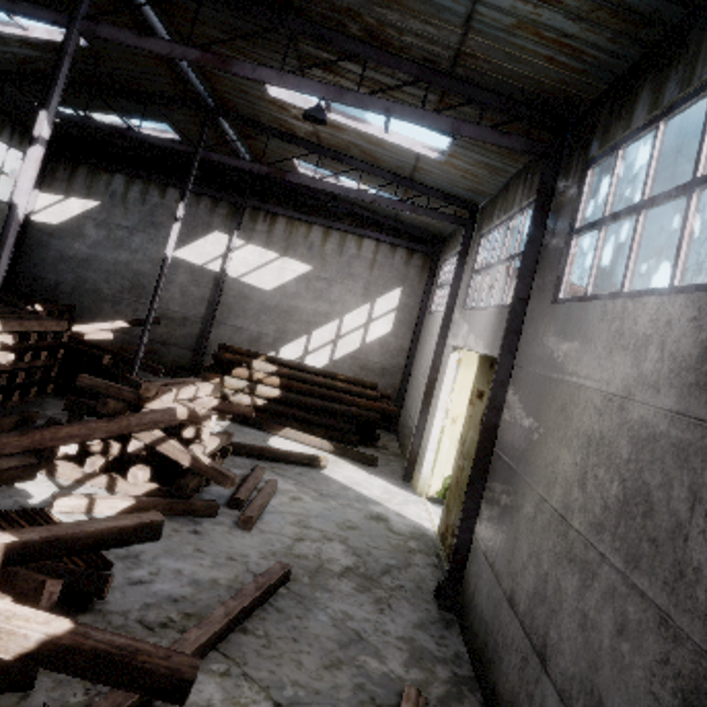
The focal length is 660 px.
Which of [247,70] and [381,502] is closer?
[247,70]

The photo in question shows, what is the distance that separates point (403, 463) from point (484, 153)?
35.4 ft

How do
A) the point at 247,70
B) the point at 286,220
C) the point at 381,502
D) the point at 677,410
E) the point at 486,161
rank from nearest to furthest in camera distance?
the point at 677,410, the point at 247,70, the point at 486,161, the point at 381,502, the point at 286,220

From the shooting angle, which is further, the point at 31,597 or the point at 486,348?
the point at 486,348

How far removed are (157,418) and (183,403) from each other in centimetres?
453

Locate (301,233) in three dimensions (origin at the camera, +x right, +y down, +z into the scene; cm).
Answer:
(-201, -491, 2598)

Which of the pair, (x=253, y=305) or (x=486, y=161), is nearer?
(x=486, y=161)

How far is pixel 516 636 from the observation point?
755 cm

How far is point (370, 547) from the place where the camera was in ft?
41.2

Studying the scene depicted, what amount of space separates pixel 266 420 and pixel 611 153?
15387 mm

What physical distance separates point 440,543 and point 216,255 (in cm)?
1617

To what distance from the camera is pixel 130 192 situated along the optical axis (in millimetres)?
25953

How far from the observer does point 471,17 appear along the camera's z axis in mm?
7995

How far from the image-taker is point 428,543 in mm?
13627

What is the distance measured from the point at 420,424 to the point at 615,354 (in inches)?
480

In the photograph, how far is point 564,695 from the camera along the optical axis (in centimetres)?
604

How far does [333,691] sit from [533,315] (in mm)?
5484

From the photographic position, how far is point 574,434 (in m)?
7.05

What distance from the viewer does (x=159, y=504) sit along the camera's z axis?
11.6m

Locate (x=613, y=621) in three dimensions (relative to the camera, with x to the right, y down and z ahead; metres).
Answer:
(2.07, 2.07, 5.39)

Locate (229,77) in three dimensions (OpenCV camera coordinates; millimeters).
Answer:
(-2861, -6467, 14768)

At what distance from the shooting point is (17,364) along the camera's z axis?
1593 centimetres

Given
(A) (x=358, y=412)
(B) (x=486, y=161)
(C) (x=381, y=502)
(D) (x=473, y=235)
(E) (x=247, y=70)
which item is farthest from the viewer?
(A) (x=358, y=412)
